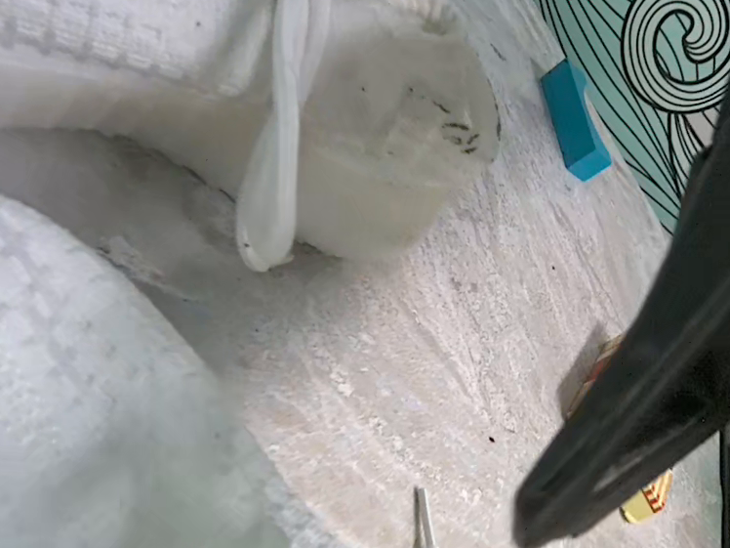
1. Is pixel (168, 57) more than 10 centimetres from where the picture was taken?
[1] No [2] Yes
2
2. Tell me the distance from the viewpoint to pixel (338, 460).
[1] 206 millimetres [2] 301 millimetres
1
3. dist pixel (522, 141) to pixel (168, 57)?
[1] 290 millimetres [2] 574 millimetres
1
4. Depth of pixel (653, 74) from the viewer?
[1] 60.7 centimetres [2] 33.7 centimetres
1
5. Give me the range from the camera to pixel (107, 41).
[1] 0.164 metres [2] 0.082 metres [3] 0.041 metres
1
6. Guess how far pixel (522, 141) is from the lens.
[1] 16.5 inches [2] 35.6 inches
1
